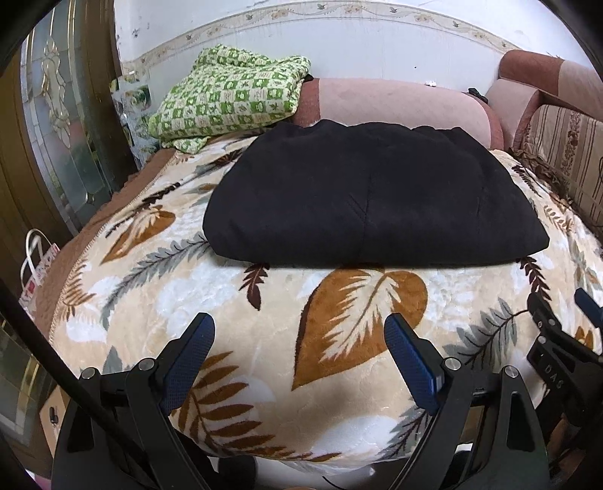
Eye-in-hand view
Locate a black garment with one point. It may not be in the frame, in which case answer 'null'.
=> (x=369, y=203)
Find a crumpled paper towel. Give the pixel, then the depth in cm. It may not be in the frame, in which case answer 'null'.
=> null
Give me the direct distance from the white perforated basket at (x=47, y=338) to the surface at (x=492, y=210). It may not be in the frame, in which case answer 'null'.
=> null
In this photo, does the green checked cloth at (x=230, y=98) lie less than 100 cm from the point the shot was taken from? It may not be in the frame, in which case answer 'null'.
=> yes
How far away from the viewer does the blanket at (x=361, y=313) sit? It may not be in the frame, in which case answer 'null'.
=> approximately 20.3 cm
